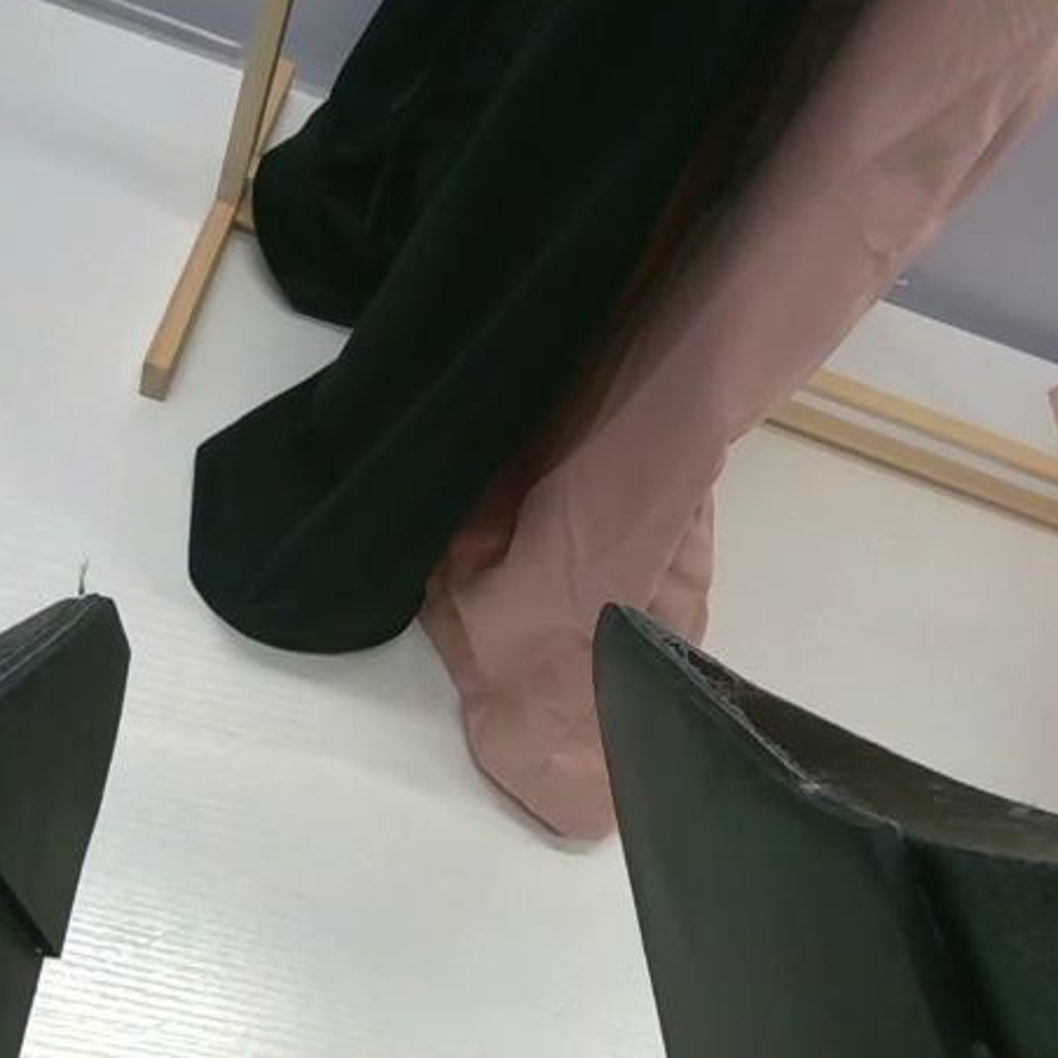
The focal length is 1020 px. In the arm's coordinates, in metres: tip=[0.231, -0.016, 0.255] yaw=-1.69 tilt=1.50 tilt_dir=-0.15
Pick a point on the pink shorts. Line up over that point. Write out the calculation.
Pink shorts: pixel (764, 333)
Where the gripper would land: (157, 956)
Gap right in the picture ≈ 0.115 m
Gap up in the picture ≈ 0.117 m
Picture right, in the arm's axes = (cos(yaw), sin(yaw)) = (cos(-1.69), sin(-1.69)) = (-0.119, -0.993)
Picture up, in the arm's axes = (-sin(yaw), cos(yaw)) = (0.993, -0.119)
Move = gap right × picture right + gap up × picture up = 0.115 × (-0.119, -0.993) + 0.117 × (0.993, -0.119) = (0.102, -0.128) m
Goal = tip + move = (0.231, -0.016) + (0.102, -0.128) = (0.333, -0.144) m
Length of the move = √(0.102² + (-0.128)²) = 0.164 m
Lined up before moving (within 0.02 m)? 0.164 ≥ 0.02, so no
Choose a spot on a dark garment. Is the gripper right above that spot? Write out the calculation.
Dark garment: pixel (481, 286)
Where the gripper would land: (157, 956)
Gap right in the picture ≈ 0.055 m
Gap up in the picture ≈ 0.161 m
Picture right, in the arm's axes = (cos(yaw), sin(yaw)) = (cos(-1.69), sin(-1.69)) = (-0.119, -0.993)
Picture up, in the arm's axes = (-sin(yaw), cos(yaw)) = (0.993, -0.119)
Move = gap right × picture right + gap up × picture up = 0.055 × (-0.119, -0.993) + 0.161 × (0.993, -0.119) = (0.153, -0.074) m
Goal = tip + move = (0.231, -0.016) + (0.153, -0.074) = (0.384, -0.090) m
Length of the move = √(0.153² + (-0.074)²) = 0.170 m
Lined up (within 0.02 m)? 0.170 ≥ 0.02, so no
